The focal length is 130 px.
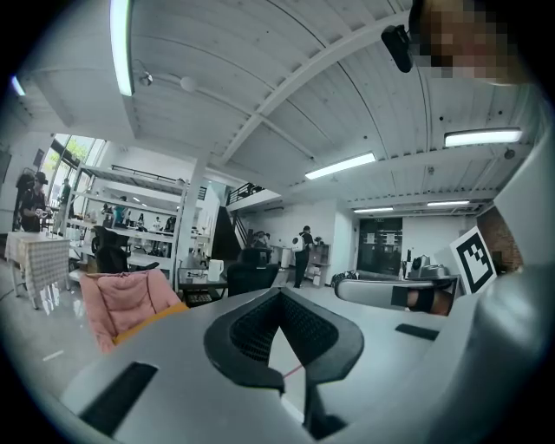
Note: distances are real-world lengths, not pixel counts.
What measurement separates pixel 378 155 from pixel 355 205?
2.561 metres

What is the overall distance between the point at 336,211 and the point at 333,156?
6.830 ft

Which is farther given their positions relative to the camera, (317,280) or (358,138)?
(317,280)

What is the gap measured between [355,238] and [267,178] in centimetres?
446.6

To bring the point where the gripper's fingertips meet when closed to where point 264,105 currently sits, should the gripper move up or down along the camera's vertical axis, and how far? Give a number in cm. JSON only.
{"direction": "up", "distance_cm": 147.9}

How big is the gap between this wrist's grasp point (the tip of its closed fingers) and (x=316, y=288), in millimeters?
3954

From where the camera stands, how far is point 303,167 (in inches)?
110.71

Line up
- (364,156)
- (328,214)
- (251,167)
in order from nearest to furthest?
(364,156) < (251,167) < (328,214)

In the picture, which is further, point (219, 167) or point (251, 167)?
point (251, 167)

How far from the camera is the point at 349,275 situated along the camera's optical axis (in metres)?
3.780

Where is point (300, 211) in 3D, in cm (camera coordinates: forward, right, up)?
(493.9, 84.2, 46.9)

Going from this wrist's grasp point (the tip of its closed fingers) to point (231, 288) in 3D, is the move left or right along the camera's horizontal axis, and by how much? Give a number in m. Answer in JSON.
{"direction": "left", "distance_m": 0.402}

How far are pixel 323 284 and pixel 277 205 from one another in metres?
3.661

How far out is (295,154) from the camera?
7.861ft

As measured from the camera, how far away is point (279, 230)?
18.135 ft

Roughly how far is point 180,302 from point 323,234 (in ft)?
13.088

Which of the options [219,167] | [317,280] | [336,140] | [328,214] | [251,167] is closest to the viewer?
[336,140]

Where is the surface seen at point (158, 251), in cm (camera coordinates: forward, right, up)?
(209.8, -245.7, -56.6)

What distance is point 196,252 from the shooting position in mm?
4551

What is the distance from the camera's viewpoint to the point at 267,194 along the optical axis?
4.749 metres

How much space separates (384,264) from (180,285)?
641.5 centimetres

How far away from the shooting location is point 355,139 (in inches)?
66.22

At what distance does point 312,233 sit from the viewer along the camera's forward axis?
4.379 m

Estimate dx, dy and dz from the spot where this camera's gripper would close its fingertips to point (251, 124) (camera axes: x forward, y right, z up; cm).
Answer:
(141.2, -36.9, 140.8)

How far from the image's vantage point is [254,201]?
17.760ft

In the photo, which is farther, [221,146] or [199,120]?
[221,146]

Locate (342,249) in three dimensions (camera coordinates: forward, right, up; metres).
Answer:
(4.164, 2.167, -0.883)
